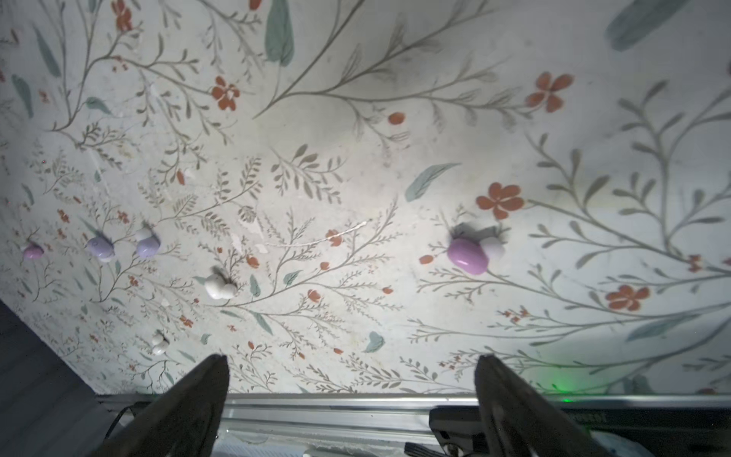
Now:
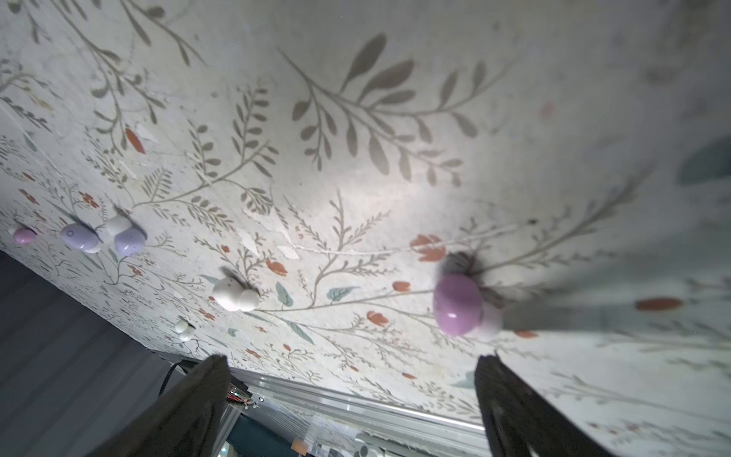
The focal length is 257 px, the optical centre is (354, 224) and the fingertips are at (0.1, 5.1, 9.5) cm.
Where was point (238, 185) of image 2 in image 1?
[238, 204]
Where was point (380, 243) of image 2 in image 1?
[311, 237]
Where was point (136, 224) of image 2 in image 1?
[155, 235]
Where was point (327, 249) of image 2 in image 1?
[284, 243]
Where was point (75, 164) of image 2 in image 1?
[127, 191]
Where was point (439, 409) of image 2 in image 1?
[362, 386]
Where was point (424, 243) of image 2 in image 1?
[331, 234]
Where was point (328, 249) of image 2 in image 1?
[285, 243]
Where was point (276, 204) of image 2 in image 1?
[258, 215]
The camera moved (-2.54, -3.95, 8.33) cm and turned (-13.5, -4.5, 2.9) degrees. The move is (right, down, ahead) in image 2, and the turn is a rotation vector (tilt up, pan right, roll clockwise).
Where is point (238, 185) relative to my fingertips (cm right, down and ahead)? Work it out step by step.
Match in image 1: (238, 204)
Lens distortion: small
With the camera's turn undone = (238, 204) rotated by (13.5, 4.5, -2.9) degrees = (255, 148)
Shift in y = 148 − 185 = -37 px
Pixels from centre = 148 − 224 = -76 px
Depth = (focal length × move down − pixels from centre × move ahead) / shift = (257 × (-3.95) − (-76) × 8.33) / (-37) = (-1015.15 − (-633.08)) / (-37) = -382.07 / (-37) = 10.3 cm
Right of the camera = (x − centre x) × depth / focal length = (238 − 354) × 10.3 / 257 = -4.6 cm
Down from the camera = (y − centre y) × depth / focal length = (185 − 224) × 10.3 / 257 = -1.6 cm
From the fingertips = (right, down, depth) − fingertips = (-4.6, -1.6, 10.3) − (0.1, 5.1, 9.5) = (-4.7, -6.7, 0.8) cm
Would closing now pinch that exact spot? no
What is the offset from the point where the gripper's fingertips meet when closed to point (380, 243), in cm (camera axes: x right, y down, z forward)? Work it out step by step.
Match in image 1: (311, 237)
Lens distortion: small
With the camera's turn undone = (311, 237) rotated by (13.5, 4.5, -2.9) degrees = (330, 178)
Shift in y = 178 − 243 = -65 px
Pixels from centre = 178 − 224 = -46 px
Depth = (focal length × move down − pixels from centre × move ahead) / shift = (257 × (-3.95) − (-46) × 8.33) / (-65) = (-1015.15 − (-383.18)) / (-65) = -631.97 / (-65) = 9.7 cm
Right of the camera = (x − centre x) × depth / focal length = (380 − 354) × 9.7 / 257 = 1.0 cm
Down from the camera = (y − centre y) × depth / focal length = (243 − 224) × 9.7 / 257 = 0.7 cm
From the fingertips = (right, down, depth) − fingertips = (1.0, 0.7, 9.7) − (0.1, 5.1, 9.5) = (0.9, -4.4, 0.2) cm
Would closing now pinch that exact spot? no
